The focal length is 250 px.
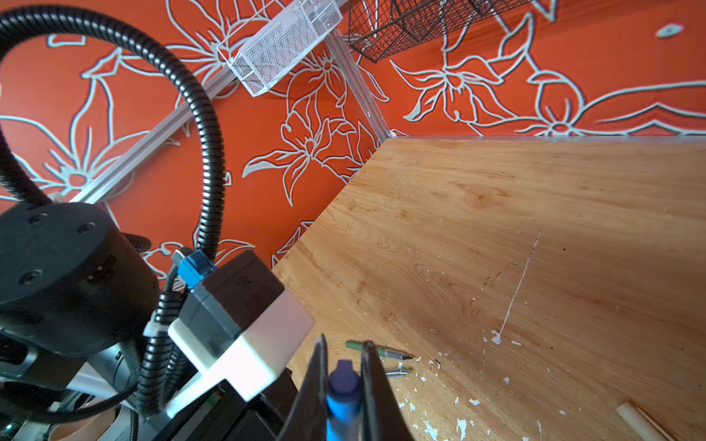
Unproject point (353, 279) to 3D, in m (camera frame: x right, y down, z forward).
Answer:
(0.018, 0.133, 0.528)

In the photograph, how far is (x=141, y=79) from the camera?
1.771 feet

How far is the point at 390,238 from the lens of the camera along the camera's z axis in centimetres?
54.5

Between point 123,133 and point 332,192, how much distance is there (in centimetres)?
55.0

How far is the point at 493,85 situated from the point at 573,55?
0.133m

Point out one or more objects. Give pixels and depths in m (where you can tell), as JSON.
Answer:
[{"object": "blue pen cap", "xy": [344, 381], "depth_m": 0.077}, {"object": "green pen", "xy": [381, 351]}]

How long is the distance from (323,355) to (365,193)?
64.6cm

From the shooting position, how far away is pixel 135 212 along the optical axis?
58.4 cm

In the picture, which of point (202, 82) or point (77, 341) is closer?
point (77, 341)

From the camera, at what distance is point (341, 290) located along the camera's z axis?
0.530m

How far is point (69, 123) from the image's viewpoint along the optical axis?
0.498 m

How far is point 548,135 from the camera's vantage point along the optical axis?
1.646 ft

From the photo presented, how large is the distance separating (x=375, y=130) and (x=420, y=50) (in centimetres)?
32.5

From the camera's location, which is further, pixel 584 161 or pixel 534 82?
pixel 534 82

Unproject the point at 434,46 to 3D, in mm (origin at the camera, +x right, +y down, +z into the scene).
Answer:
(198, -346, 546)

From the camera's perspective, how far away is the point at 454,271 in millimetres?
412

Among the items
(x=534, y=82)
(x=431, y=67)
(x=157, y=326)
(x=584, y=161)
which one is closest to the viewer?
(x=157, y=326)

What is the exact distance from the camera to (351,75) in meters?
0.780
